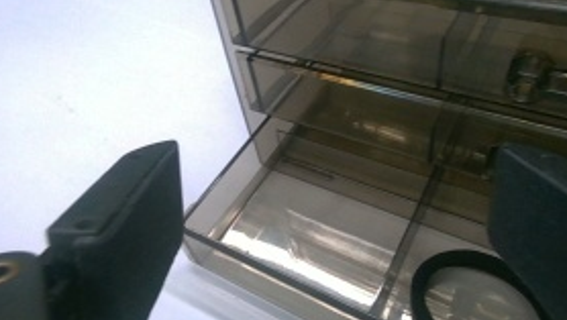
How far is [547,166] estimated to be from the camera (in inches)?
3.14

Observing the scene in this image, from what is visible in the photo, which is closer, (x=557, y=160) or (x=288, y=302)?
(x=557, y=160)

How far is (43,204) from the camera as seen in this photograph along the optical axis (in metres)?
0.223

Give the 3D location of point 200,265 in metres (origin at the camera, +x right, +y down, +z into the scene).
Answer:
(-0.033, 0.043, 0.181)

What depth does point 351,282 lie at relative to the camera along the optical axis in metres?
0.170

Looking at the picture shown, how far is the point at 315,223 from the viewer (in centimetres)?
18.9

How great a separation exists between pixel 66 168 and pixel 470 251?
201 mm

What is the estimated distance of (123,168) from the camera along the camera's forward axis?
8.1cm

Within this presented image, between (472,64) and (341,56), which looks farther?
(341,56)

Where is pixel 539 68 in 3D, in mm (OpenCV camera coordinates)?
(62, -22, 106)

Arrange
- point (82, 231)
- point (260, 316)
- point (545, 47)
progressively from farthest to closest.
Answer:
1. point (260, 316)
2. point (545, 47)
3. point (82, 231)

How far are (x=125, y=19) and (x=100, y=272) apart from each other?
0.324 meters

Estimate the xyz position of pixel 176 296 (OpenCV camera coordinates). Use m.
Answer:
(-0.042, 0.054, 0.179)

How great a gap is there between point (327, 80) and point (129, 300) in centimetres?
10.4

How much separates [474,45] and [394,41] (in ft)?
0.073

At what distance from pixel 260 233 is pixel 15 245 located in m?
0.116

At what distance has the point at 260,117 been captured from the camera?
18.9 cm

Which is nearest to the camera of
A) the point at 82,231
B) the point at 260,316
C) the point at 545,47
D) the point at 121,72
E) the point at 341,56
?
the point at 82,231

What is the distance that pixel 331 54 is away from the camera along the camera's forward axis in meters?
0.144

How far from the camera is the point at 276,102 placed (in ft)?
0.576

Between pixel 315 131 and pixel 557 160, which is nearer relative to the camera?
pixel 557 160

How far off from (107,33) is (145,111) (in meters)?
0.112

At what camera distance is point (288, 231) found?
18.9cm
